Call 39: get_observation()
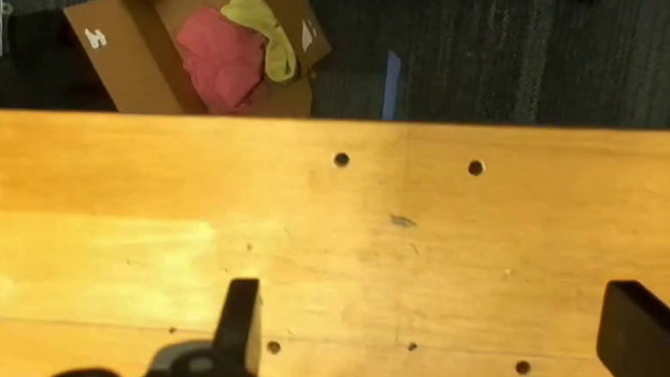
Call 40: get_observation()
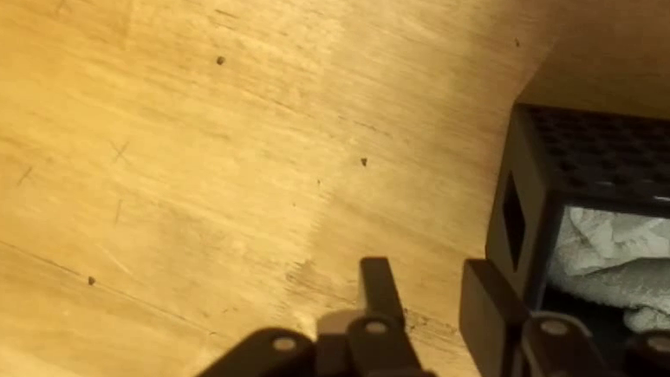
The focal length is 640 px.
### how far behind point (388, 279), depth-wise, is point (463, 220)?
approximately 19.1 cm

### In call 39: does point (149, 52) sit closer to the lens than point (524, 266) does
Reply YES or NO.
NO

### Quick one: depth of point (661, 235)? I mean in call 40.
approximately 26.8 cm

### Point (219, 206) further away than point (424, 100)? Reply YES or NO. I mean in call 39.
NO

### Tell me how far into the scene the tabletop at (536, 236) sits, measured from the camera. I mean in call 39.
approximately 39.6 cm

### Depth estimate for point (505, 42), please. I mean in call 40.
approximately 31.1 cm

